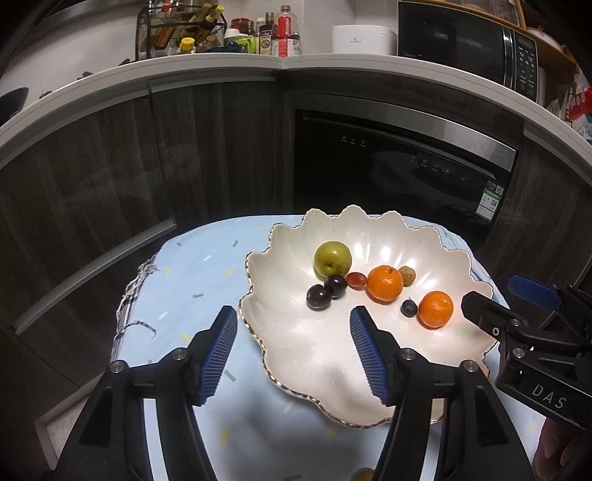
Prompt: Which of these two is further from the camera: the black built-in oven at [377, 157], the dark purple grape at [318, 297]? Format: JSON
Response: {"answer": "black built-in oven"}

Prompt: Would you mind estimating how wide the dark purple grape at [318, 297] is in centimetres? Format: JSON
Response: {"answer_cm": 2.8}

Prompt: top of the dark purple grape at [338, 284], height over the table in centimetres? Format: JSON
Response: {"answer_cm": 3.5}

